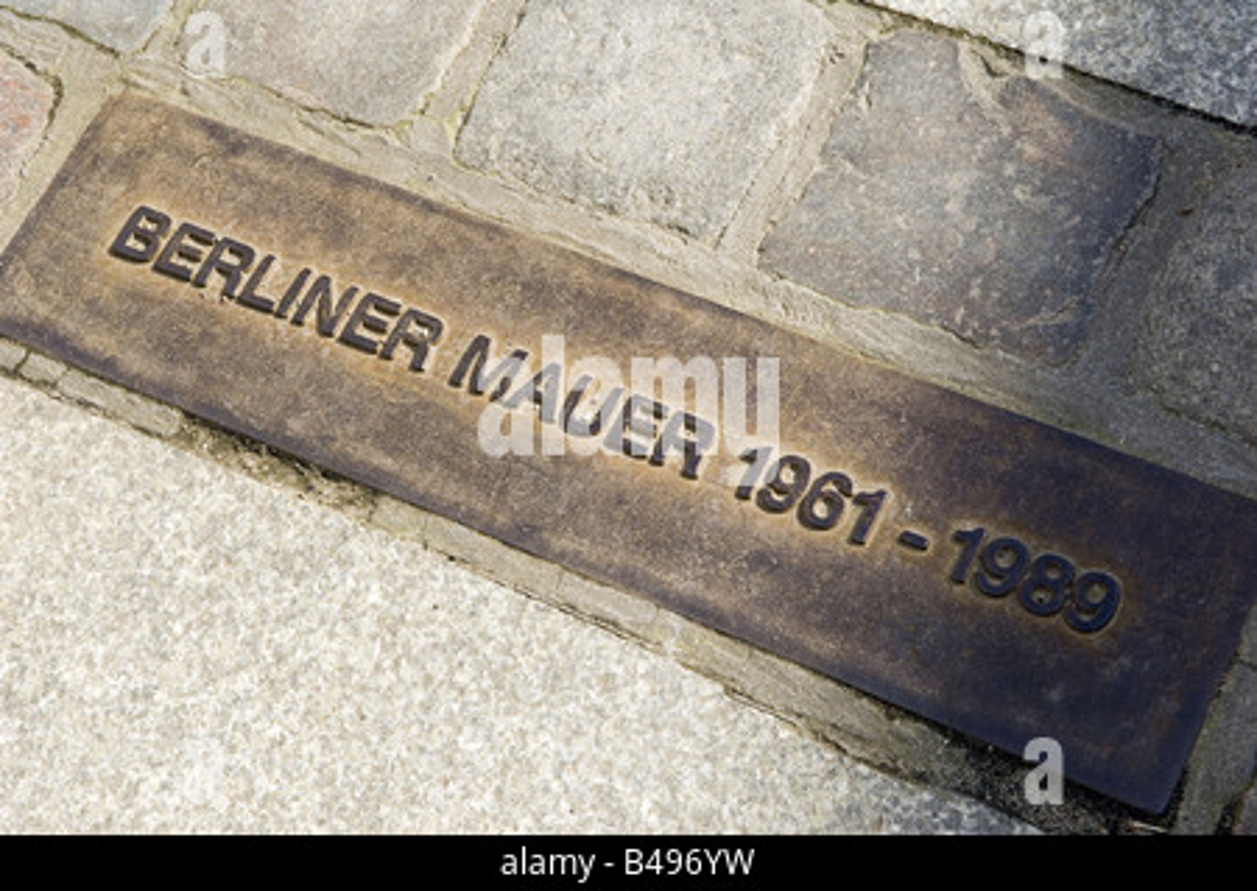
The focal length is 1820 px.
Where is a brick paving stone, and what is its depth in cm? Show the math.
Pixel: (965, 202)
Edge pixels: (811, 182), (1129, 222)
Size in pixels = √((1129 - 811)² + (222 - 182)²) = 321 px
Real size ≈ 15.5 cm
Distance from the camera = focal length × real size / size in pixels = 1820 × 15.5 / 321 = 87.9 cm
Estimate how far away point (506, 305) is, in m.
0.877
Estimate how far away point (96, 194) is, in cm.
91.0
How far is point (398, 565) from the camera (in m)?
0.841
